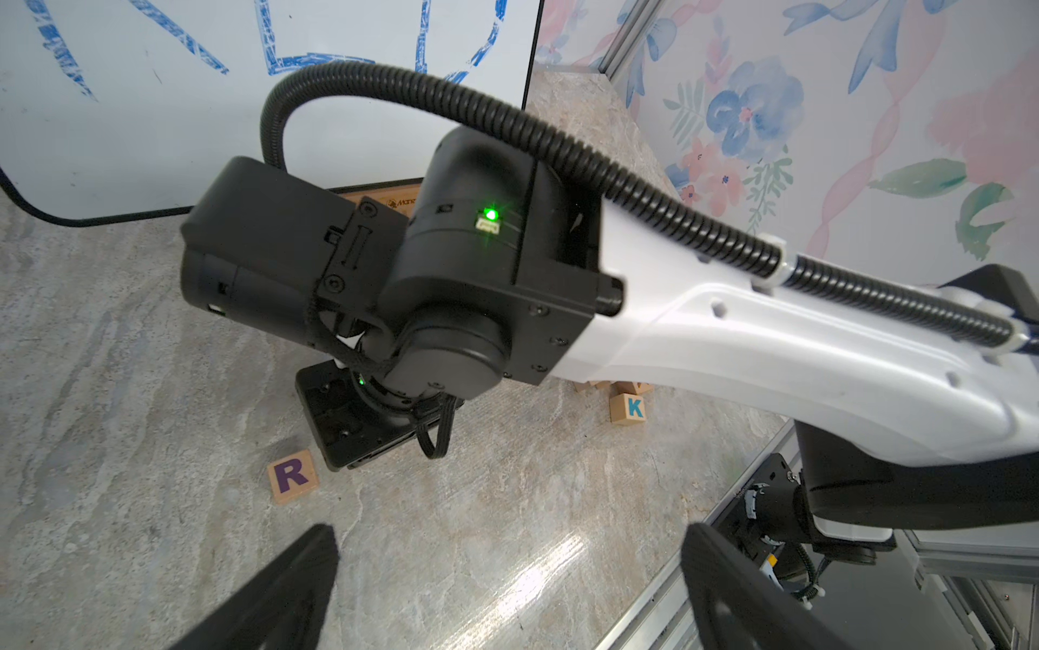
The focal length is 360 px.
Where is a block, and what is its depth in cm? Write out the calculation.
Position in the image: (290, 472)
Edges: (285, 457), (299, 496)
Size in the image = √((299 - 285)² + (496 - 457)²) = 41 px
Physical size ≈ 3.0 cm
Depth = focal length × physical size / size in the image = 360 × 3.0 / 41 = 26.3 cm
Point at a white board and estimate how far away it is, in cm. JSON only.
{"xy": [135, 84], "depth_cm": 23.6}
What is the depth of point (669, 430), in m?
0.488
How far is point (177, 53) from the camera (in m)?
0.238
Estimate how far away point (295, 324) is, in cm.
15.3
